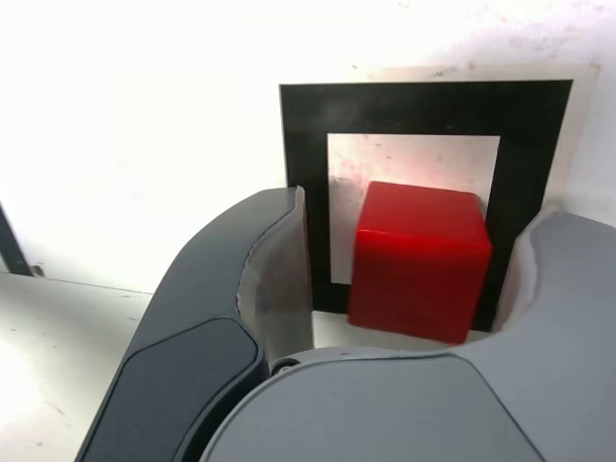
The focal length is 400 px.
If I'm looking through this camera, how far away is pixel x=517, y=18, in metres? 0.121 metres
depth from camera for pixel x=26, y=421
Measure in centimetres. 33.7 centimetres
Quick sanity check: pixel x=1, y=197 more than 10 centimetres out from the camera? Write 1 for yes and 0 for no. 1
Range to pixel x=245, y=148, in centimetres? 16.4 centimetres
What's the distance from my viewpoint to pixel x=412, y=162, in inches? 5.9 inches
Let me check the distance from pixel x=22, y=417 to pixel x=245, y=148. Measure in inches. 13.5 inches
